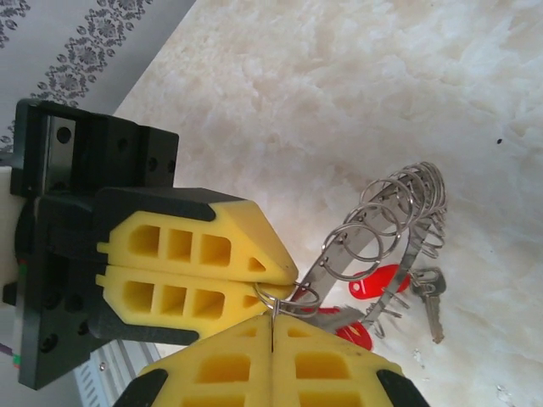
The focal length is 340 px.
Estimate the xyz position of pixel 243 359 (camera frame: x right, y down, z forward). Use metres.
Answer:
(-0.006, 0.032, 0.070)

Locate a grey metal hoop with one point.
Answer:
(397, 231)

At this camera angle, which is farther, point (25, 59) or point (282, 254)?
point (25, 59)

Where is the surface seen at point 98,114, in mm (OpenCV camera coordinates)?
(-69, -37, 132)

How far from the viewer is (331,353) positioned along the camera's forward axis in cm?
7.0

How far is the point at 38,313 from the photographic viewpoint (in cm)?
11.3

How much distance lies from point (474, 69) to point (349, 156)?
0.127 meters

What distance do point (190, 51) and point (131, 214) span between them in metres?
0.513

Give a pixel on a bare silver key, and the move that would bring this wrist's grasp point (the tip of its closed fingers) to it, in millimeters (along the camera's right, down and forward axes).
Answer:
[432, 307], offset (116, 38, 148)

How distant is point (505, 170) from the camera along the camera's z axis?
0.806 feet

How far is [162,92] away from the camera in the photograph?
54.6 cm

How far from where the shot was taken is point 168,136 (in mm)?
162

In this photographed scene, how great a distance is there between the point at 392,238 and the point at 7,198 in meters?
0.249

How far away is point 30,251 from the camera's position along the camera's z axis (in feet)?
0.386

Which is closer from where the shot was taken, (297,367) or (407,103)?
(297,367)

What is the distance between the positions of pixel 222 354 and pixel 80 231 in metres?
0.069

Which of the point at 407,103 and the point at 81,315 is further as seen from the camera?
the point at 407,103

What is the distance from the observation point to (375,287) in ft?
0.859

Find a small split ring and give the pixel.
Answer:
(286, 297)

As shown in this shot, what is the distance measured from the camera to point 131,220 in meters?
0.108
